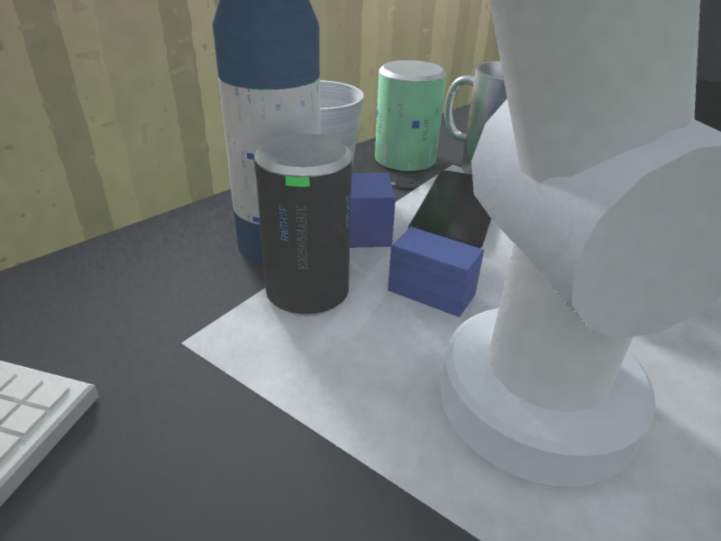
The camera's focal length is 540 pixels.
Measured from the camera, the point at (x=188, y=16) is 679 millimetres away.
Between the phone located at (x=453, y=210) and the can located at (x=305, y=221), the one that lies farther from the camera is the phone.
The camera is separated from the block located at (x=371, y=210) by 470 millimetres.
